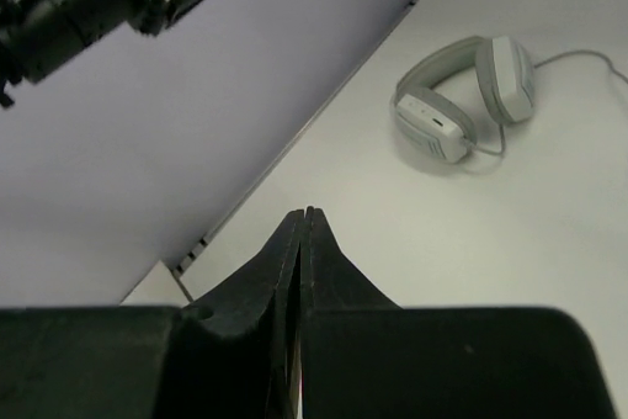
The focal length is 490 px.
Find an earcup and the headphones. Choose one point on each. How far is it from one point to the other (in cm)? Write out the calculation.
Earcup: at (432, 97), depth ~ 58.2 cm
Headphones: at (435, 125), depth ~ 56.1 cm
Difference across the image ~ 3.4 cm
Depth difference = 58.2 - 56.1 = 2.1 cm
Straight-line distance = sqrt(difference across the image**2 + depth difference**2) = sqrt(3.4**2 + 2.1**2) = 4.0 cm
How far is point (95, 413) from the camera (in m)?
0.029
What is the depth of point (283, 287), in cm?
8.7
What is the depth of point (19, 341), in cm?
3.2
